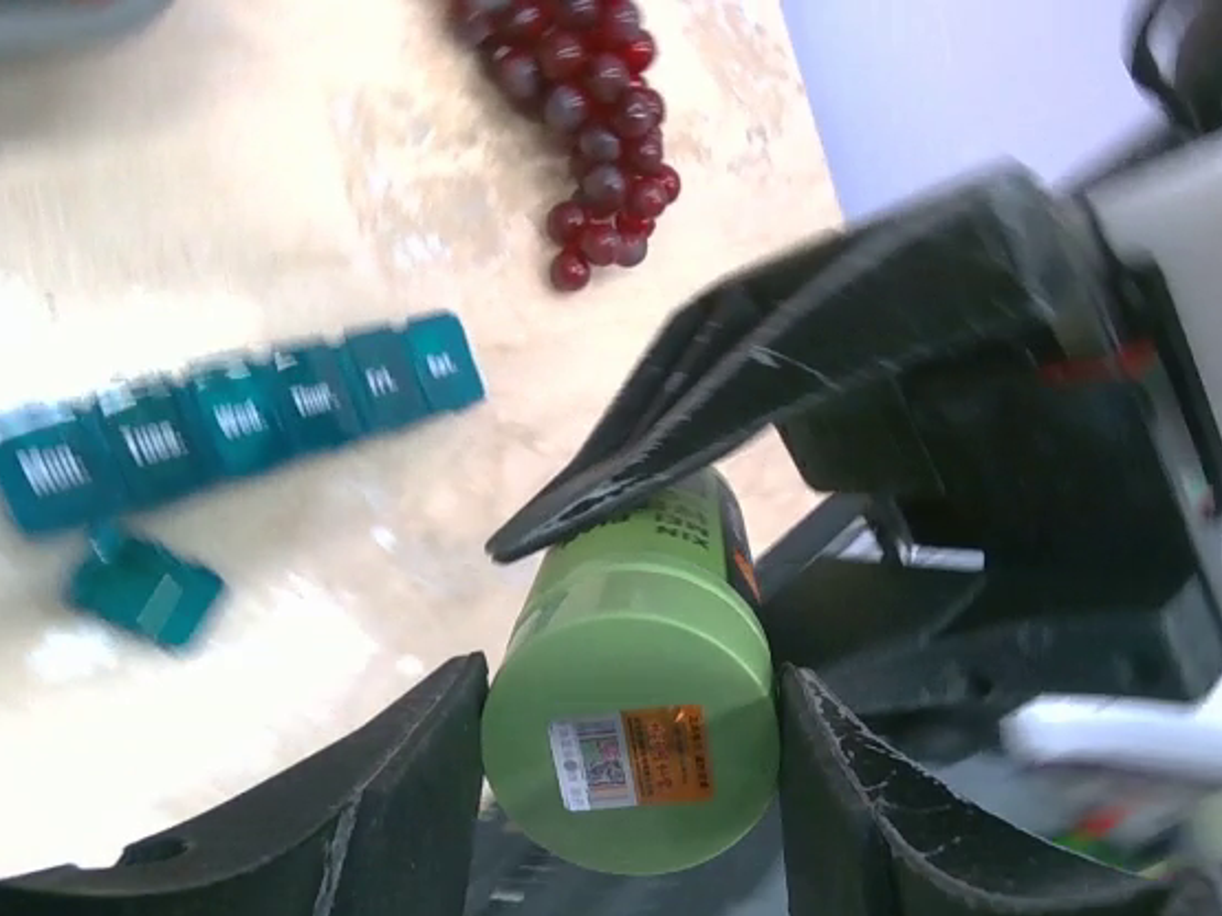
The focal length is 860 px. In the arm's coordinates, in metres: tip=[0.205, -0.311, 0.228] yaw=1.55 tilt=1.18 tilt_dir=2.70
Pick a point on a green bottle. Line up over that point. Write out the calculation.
Green bottle: pixel (628, 714)
Spot straight below the gripper: (202, 674)
Error right in the image ≈ -0.008 m (measured parallel to the ground, though from here the point appears right of the landing spot)
Error up in the image ≈ -0.006 m
Image right, in the arm's axes = (cos(yaw), sin(yaw)) = (cos(1.55), sin(1.55)) = (0.021, 1.000)
Image up, in the arm's axes = (-sin(yaw), cos(yaw)) = (-1.000, 0.021)
Move = error right × image right + error up × image up = -0.008 × (0.021, 1.000) + (-0.006) × (-1.000, 0.021) = (0.006, -0.008) m
Target = tip + move = (0.205, -0.311) + (0.006, -0.008) = (0.211, -0.319) m
Length of the move = √(0.006² + (-0.008)²) = 0.010 m
Lined up to begin with (within 0.02 m)? 0.010 < 0.02, so yes
